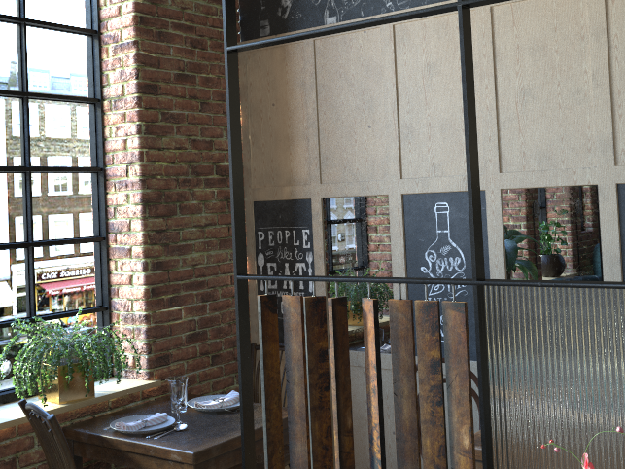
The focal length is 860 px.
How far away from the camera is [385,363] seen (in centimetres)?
426

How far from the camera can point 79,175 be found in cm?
407

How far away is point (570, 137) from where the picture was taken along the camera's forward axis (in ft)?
12.2

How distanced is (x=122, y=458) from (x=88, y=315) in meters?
0.91

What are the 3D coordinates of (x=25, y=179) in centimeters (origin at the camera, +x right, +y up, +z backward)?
(-131, 25, -380)

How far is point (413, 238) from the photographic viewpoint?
414 centimetres

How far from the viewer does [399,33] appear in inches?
162

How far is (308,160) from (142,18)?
1113 millimetres

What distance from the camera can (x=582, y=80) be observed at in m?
3.67

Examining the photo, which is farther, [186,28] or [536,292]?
[186,28]

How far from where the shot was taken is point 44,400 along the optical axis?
11.4 ft

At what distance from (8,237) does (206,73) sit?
137 centimetres

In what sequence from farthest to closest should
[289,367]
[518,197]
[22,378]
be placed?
[518,197]
[22,378]
[289,367]

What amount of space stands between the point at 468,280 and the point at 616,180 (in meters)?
1.78

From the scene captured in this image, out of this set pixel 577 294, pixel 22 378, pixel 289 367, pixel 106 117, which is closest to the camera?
pixel 577 294

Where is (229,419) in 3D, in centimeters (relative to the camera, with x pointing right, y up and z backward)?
(-35, -78, -367)

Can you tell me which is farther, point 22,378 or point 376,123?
point 376,123

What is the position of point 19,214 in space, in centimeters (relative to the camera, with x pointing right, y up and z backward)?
(-132, 9, -377)

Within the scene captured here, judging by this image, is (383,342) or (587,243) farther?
(383,342)

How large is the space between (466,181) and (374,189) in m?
0.47

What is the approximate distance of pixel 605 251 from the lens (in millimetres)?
3659

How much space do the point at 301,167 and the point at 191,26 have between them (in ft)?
3.04

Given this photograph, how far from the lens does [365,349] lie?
2289mm
